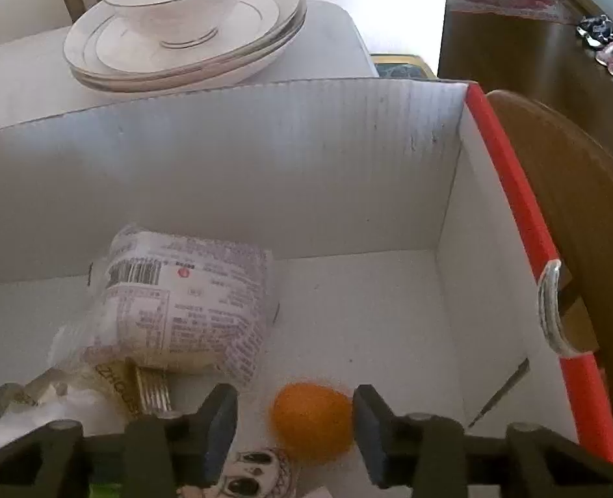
(1) Nearer to camera: the spot at <355, 357>, or the snack packet at <183, 307>?
Solution: The snack packet at <183, 307>
(2) Order the bowl at <183, 21> and the orange at <313, 422> by distance to the camera: which is closest?
Solution: The orange
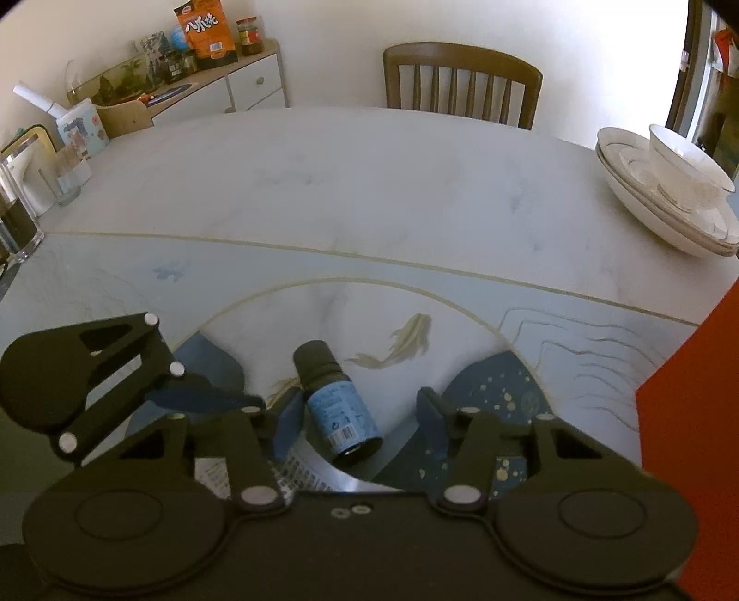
(3) Nearer to camera: the small bottle at <340, 407>, or the spot at <499, 39>?
Solution: The small bottle at <340, 407>
(4) Order the spot at <505, 64> and the spot at <357, 145> by distance to the camera: which is closest?
Solution: The spot at <357, 145>
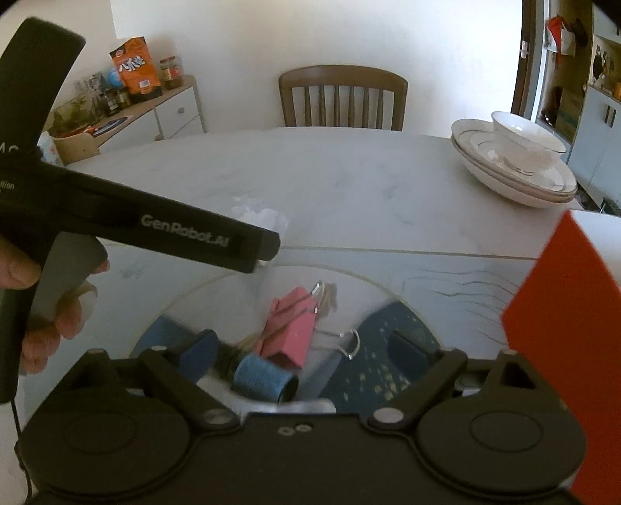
(5) Nearer to camera: the spot at <396, 60>, or the spot at <298, 276>?
Solution: The spot at <298, 276>
(6) Order the spot at <284, 65> and the spot at <97, 194> by distance to the camera: which is closest?
Solution: The spot at <97, 194>
